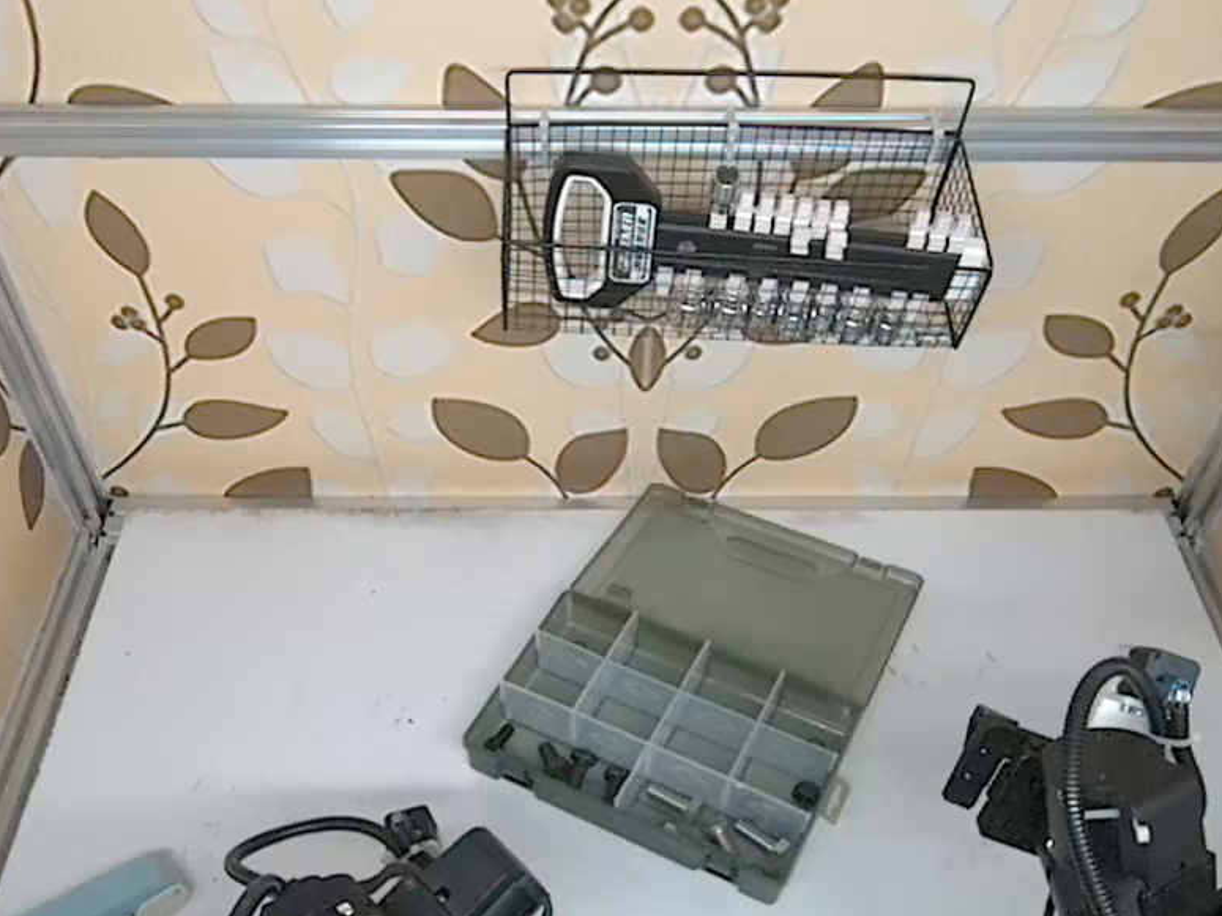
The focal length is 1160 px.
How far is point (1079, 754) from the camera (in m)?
0.558
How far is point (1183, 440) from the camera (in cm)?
119.9
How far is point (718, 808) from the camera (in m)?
0.984
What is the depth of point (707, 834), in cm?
97.2
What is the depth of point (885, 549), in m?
1.192
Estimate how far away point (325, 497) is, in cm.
126.4
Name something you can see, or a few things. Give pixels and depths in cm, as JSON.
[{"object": "grey plastic organizer box", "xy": [696, 685], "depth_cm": 106.9}]
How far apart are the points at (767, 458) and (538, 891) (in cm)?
69.8
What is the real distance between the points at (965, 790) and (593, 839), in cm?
35.1
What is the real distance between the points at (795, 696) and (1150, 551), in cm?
44.5
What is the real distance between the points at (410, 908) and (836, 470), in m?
0.767
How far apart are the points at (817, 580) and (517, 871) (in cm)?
63.1
